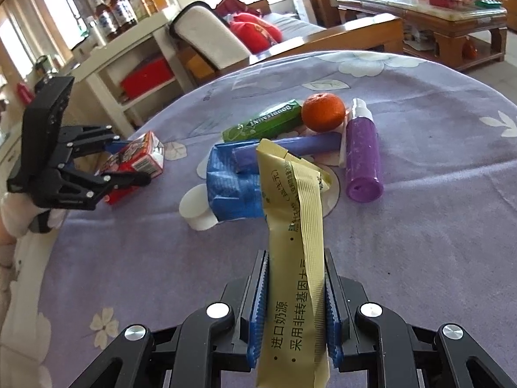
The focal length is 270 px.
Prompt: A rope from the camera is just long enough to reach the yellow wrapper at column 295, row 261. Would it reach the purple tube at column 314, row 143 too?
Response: No.

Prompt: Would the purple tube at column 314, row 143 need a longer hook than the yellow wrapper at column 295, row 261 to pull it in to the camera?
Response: Yes.

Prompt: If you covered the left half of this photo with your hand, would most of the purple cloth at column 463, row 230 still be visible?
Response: Yes.

